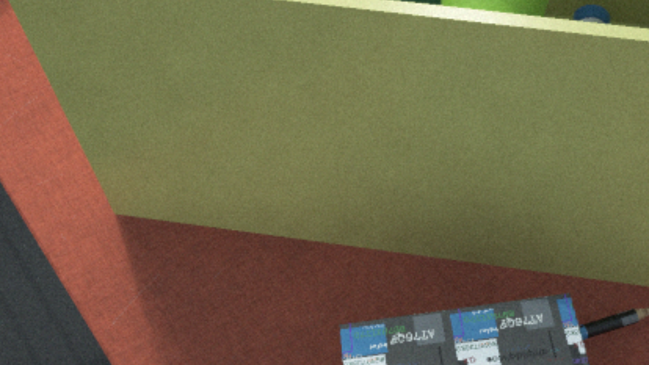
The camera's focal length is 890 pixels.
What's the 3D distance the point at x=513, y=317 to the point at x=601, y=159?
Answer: About 10.0 cm
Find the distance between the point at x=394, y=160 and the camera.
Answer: About 52.5 cm
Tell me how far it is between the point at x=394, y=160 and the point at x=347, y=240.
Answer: About 10.2 cm
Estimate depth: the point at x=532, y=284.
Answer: About 58.0 cm
